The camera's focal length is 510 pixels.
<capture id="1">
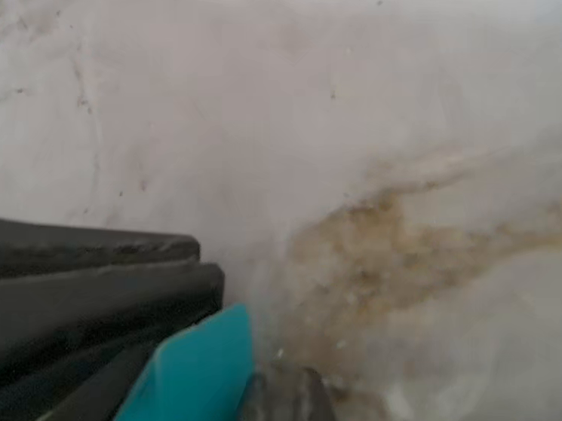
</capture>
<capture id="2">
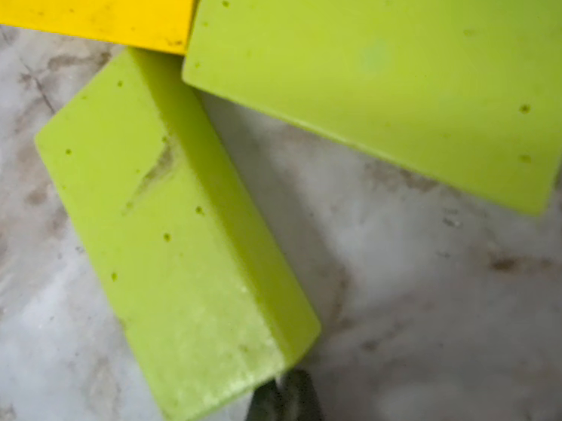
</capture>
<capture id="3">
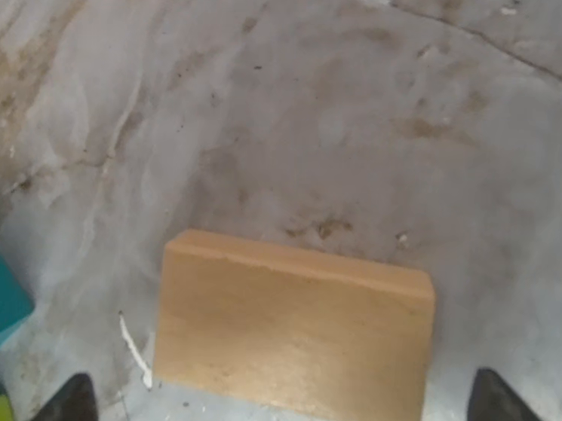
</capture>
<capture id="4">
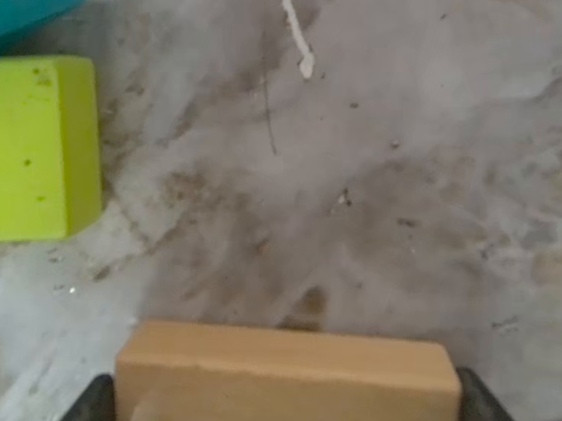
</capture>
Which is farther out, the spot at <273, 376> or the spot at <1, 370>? The spot at <1, 370> is further.
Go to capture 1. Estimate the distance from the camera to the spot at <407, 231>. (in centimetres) It's 9.3 centimetres away.
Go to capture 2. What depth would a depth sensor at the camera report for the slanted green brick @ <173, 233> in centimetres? I'd estimate 9.2 centimetres.
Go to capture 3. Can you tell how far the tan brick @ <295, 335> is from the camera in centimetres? Somewhere near 11.4 centimetres.
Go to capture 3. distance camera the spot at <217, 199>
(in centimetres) Maybe 12.7 centimetres.
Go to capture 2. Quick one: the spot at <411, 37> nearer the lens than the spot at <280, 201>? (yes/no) yes
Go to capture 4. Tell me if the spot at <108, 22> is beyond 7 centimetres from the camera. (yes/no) yes
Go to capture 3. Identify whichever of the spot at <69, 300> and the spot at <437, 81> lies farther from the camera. I think the spot at <69, 300>.
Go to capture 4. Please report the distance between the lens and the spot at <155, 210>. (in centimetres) 10.2 centimetres from the camera.
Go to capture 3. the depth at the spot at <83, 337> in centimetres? Estimated at 14.2 centimetres.
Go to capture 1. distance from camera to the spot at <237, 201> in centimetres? Approximately 10.8 centimetres.
